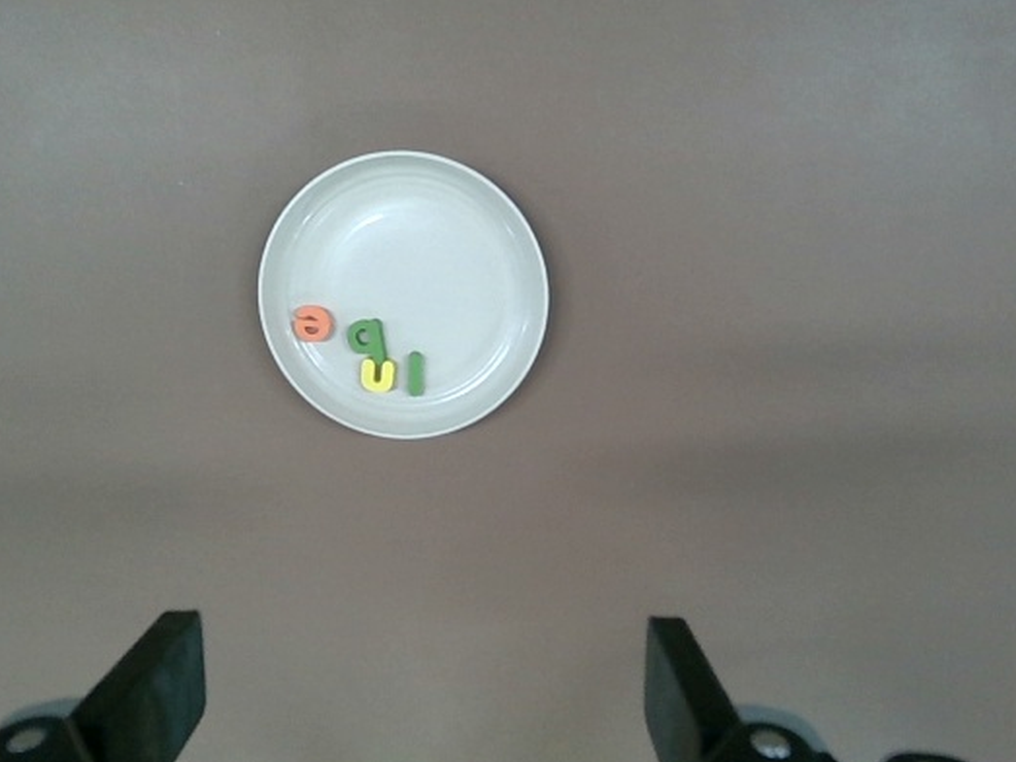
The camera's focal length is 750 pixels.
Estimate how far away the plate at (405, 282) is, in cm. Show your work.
Real size ≈ 19.7 cm
Opposite edges: (259, 295), (546, 295)
Size in pixels = 546 - 259 = 287 px
Distance = focal length * real size / size in pixels = 750 * 19.7 / 287 = 51.5 cm
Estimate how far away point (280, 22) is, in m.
0.499
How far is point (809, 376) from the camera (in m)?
0.548
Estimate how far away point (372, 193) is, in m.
0.518
